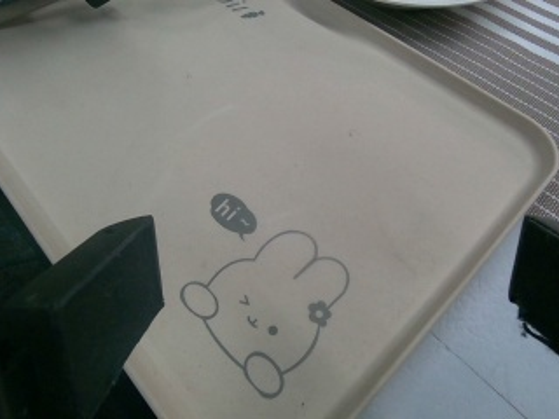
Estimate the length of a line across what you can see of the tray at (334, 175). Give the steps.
True span ≈ 27.7 cm
Edges: (18, 209), (524, 209)
Apparent span = 524 - 18 = 506 px
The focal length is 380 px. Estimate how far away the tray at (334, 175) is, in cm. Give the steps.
Depth = focal length × true span / apparent span = 380 × 27.7 / 506 = 20.8 cm
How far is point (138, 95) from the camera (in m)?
0.259
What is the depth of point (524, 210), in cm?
20.9
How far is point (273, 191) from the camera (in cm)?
22.1
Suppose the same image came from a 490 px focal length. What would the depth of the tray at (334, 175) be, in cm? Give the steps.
Depth = focal length × true span / apparent span = 490 × 27.7 / 506 = 26.8 cm
